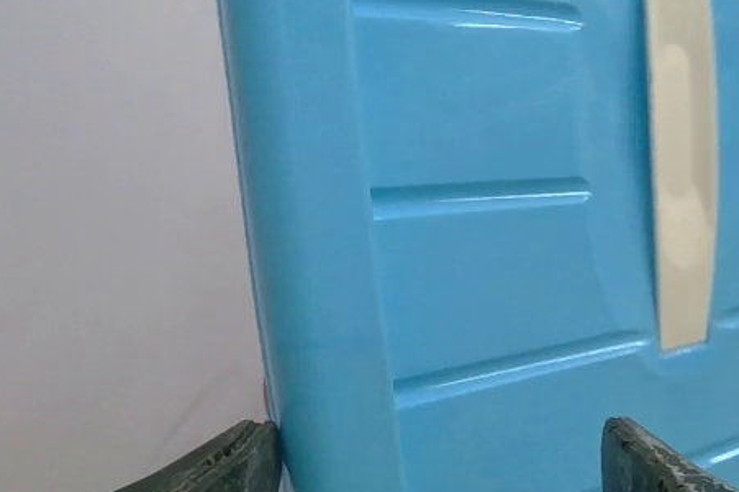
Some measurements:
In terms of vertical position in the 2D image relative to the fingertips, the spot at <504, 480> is further down.
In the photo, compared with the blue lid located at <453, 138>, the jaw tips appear lower.
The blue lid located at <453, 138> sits 2.7 in from the gripper's fingertips.
